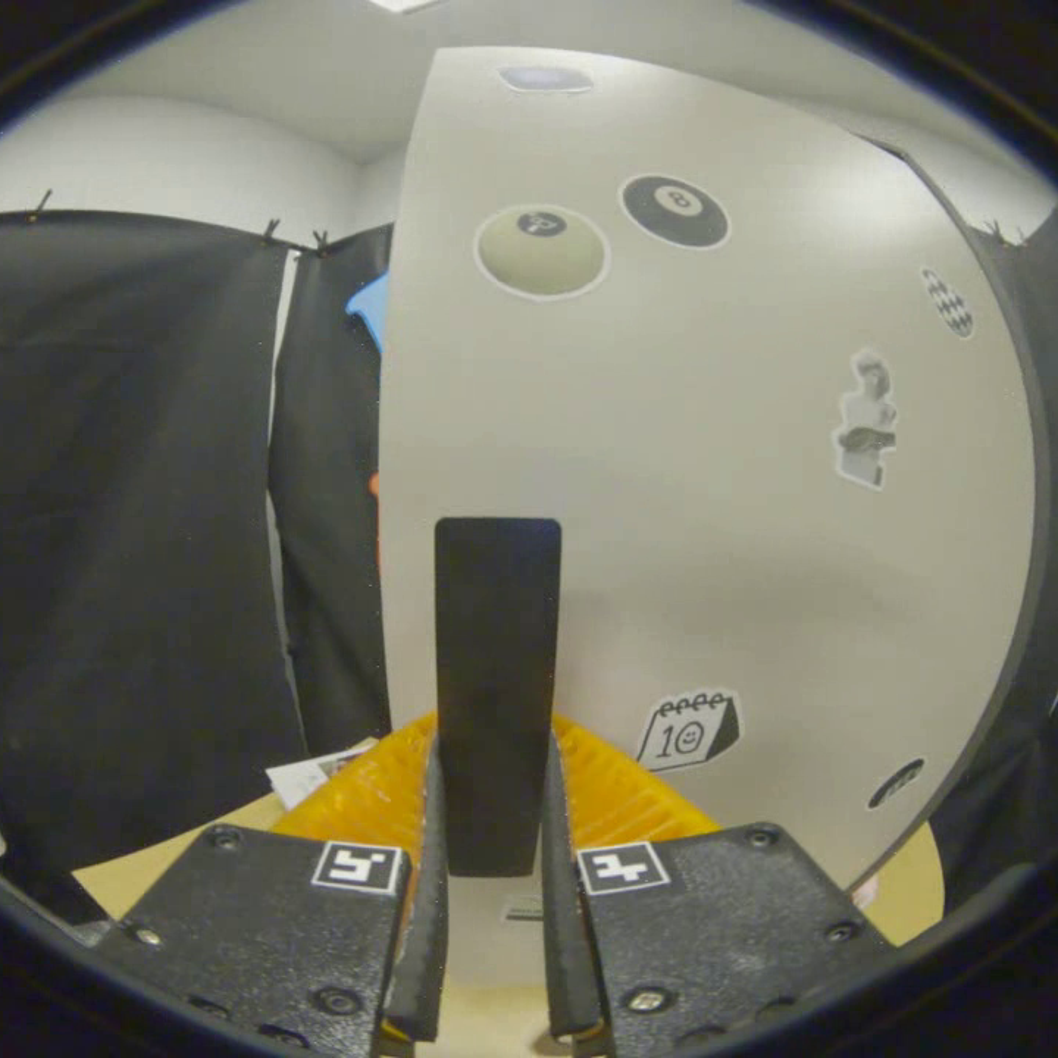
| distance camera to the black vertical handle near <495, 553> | 12.1 centimeters |
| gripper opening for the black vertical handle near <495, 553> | 3.1 centimeters |
